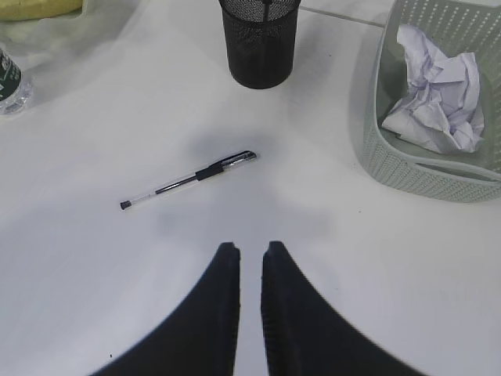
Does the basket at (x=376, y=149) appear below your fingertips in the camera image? no
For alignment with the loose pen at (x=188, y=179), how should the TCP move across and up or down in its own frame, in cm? 5.9 cm to the left, 10.3 cm down
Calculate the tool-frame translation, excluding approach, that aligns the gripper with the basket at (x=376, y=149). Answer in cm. 11.8 cm to the right, 4.9 cm down
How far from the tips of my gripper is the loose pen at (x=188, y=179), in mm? 298 mm
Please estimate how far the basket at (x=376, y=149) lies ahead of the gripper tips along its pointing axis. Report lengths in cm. 21.7 cm
